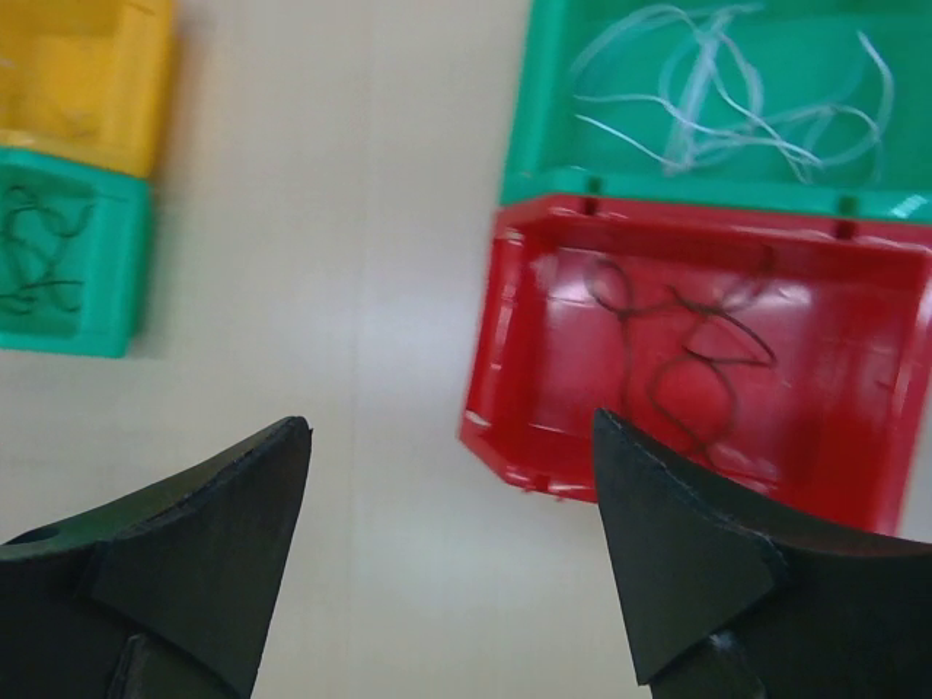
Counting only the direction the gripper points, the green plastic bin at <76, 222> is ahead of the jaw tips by 27.5 cm.
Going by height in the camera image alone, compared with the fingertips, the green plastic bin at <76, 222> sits higher.
